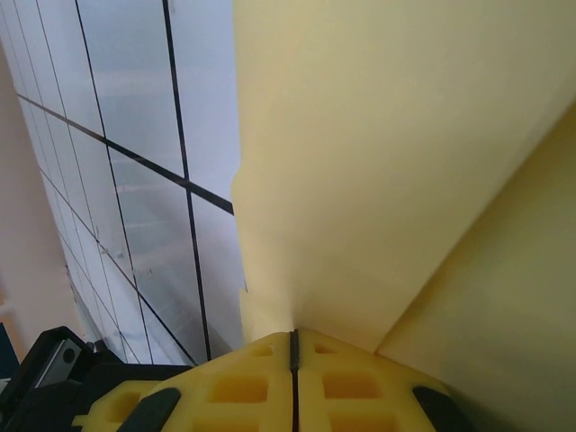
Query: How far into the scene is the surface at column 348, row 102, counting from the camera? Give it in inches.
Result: About 2.4 inches.
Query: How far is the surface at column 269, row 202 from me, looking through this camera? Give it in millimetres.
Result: About 88 millimetres.
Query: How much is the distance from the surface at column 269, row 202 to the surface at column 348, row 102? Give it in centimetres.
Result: About 3.4 centimetres.
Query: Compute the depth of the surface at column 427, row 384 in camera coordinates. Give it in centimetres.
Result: About 6.4 centimetres.
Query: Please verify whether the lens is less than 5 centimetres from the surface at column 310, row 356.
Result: No.
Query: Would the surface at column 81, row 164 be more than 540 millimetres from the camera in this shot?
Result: No.
